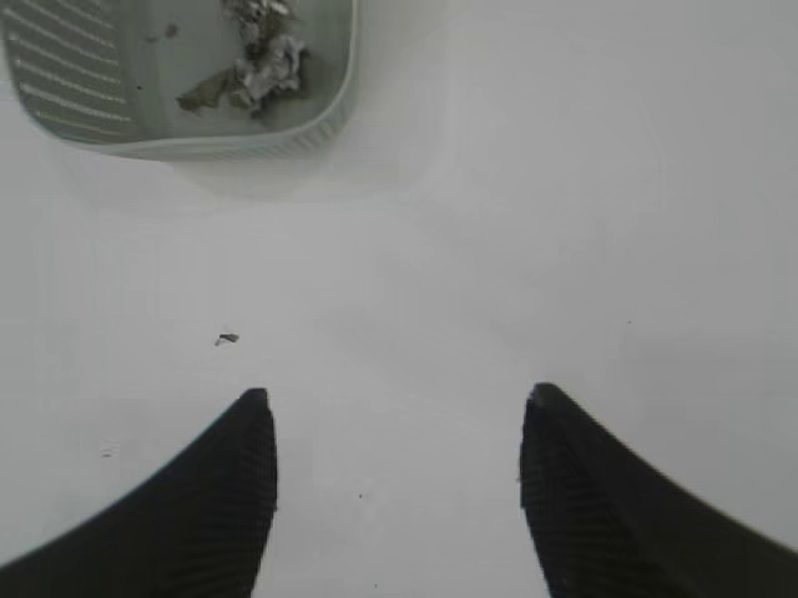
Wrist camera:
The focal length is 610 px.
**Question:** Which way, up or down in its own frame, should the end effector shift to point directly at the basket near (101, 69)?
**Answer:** up

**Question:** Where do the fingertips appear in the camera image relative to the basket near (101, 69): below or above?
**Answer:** below

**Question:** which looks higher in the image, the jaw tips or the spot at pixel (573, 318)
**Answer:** the spot at pixel (573, 318)

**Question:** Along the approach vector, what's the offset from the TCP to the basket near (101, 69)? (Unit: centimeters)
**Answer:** 24.9 centimeters

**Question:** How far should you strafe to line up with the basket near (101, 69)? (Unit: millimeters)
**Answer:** left 152 millimeters

